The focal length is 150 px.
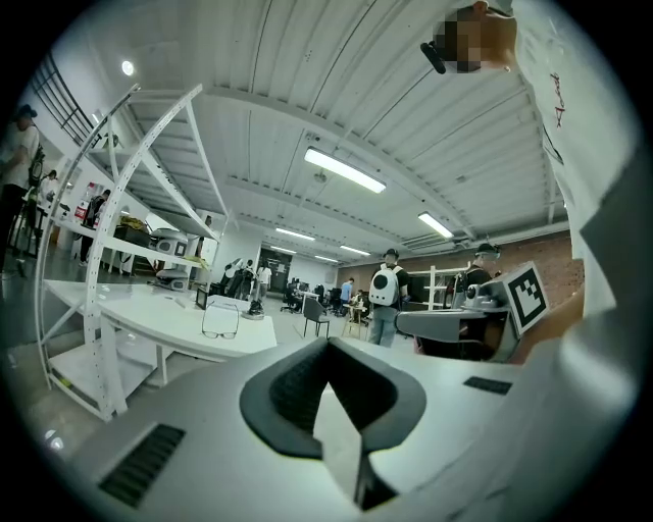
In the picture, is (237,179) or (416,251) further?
(416,251)

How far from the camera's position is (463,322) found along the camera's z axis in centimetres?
12.5

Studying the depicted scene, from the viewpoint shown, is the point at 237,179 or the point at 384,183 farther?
the point at 237,179

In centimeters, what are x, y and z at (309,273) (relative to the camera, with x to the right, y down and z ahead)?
(-52.3, 54.7, 509.1)

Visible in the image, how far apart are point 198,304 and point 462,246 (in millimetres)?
5298

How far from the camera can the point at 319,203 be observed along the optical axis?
3419 millimetres

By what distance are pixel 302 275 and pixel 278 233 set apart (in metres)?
1.59

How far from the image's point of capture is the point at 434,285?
11.733ft

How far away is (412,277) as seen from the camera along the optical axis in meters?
4.35

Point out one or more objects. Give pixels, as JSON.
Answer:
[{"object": "glasses", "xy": [220, 320]}]

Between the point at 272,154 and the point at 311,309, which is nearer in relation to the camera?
the point at 272,154

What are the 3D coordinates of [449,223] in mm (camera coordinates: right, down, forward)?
(3000, -815, 3092)

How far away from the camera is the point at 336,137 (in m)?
1.49

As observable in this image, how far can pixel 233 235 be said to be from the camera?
481.8cm

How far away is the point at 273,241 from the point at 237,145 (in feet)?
10.53

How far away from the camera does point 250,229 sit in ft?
16.61

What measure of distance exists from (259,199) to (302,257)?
2281 millimetres

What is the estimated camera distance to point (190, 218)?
1.16m
